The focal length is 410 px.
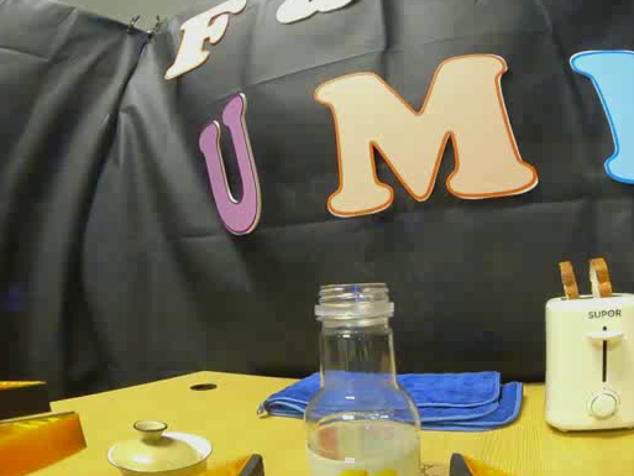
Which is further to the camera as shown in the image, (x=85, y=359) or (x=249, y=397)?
(x=85, y=359)

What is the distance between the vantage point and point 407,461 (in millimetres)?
158

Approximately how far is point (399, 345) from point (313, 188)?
14.81 inches

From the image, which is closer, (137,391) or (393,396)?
(393,396)

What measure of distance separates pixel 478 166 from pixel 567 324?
1.202 feet

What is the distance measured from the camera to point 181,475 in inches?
8.57

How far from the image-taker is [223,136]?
2.991 feet

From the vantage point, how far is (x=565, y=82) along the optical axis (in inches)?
21.85

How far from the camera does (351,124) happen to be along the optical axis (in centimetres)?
74.6

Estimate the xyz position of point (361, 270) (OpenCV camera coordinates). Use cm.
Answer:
(8.0, 6.5, 70.4)

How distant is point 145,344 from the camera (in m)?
0.931

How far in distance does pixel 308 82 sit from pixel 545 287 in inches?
26.48

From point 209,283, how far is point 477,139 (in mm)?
660

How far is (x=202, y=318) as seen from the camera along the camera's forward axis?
887mm

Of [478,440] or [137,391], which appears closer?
[478,440]

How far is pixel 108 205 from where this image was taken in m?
0.953

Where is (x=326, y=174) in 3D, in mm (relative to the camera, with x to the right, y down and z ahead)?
(17, -140, 760)
